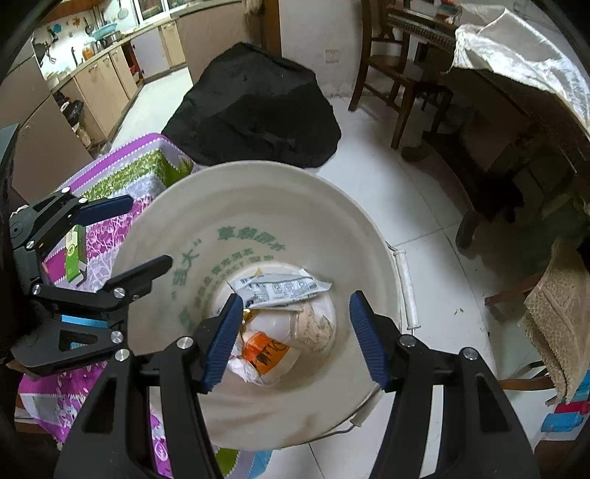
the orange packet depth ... 29.6 cm
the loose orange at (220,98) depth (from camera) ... No loose orange in view
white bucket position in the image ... (257,205)
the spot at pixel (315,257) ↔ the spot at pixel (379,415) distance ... 61.3 cm
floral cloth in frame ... Yes
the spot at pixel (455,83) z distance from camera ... 38.3 cm
